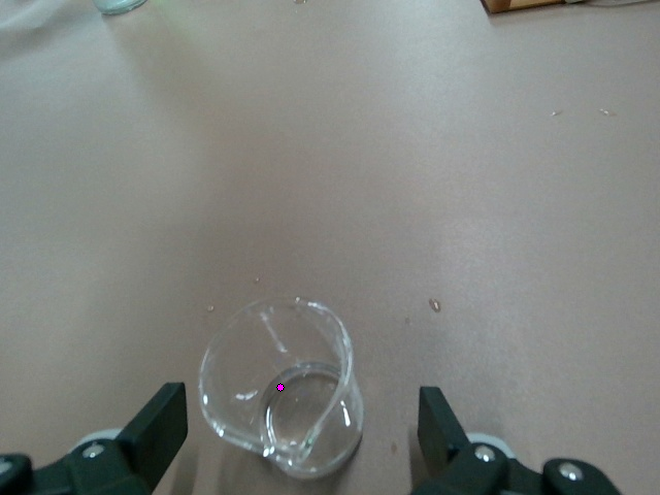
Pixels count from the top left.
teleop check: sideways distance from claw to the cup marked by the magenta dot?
About 1.2 centimetres left.
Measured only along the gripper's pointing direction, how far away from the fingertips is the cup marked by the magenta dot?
1.3 centimetres in the pointing direction.
